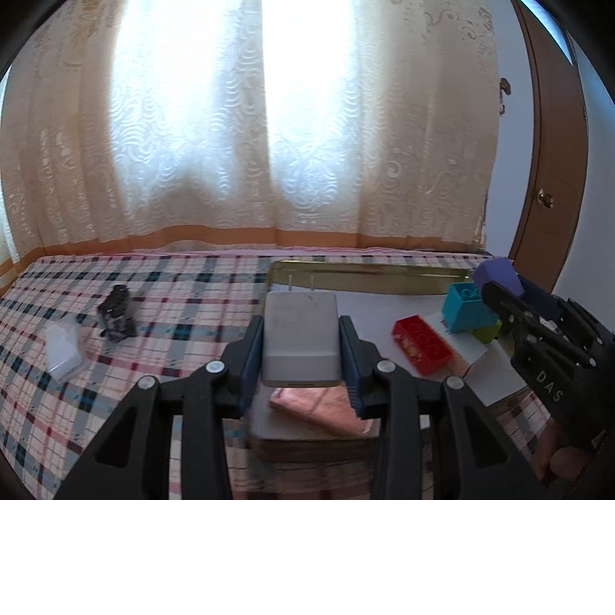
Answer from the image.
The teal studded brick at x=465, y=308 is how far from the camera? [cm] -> 17.5 centimeters
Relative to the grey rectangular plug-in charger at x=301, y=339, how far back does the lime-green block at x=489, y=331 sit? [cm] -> 9.2 centimeters
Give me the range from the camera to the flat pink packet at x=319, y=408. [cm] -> 13.9 centimeters
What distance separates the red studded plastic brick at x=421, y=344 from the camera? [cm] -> 19.1 centimeters
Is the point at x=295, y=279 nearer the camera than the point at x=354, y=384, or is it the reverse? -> the point at x=354, y=384
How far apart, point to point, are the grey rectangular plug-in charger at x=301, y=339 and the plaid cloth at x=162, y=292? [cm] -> 25.3 centimeters
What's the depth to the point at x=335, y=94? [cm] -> 27.0 centimeters
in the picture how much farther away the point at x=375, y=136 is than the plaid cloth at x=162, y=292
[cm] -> 5.3 centimeters
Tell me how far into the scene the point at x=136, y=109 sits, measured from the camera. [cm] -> 23.6 centimeters
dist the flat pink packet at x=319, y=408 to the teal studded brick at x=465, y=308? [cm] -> 15.5 centimeters
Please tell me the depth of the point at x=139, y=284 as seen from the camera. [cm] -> 28.5 centimeters
